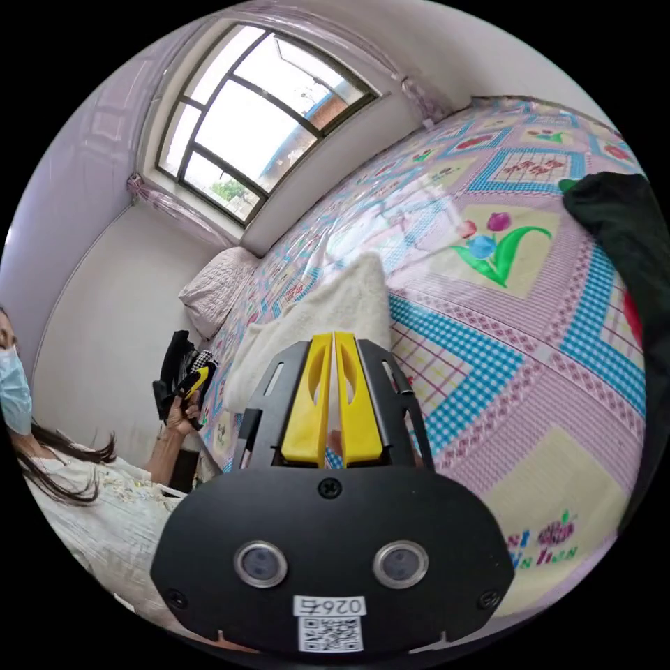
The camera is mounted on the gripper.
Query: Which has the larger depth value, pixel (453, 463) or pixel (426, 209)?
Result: Pixel (426, 209) is the farther one.
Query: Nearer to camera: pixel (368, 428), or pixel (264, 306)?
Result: Pixel (368, 428).
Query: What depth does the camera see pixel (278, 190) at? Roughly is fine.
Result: Somewhere near 1465 millimeters.
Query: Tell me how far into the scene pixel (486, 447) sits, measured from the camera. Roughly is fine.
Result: Maybe 123 millimeters.
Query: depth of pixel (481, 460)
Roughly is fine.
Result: 120 millimeters or so.
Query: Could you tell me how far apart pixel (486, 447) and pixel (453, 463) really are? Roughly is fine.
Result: Approximately 32 millimeters.
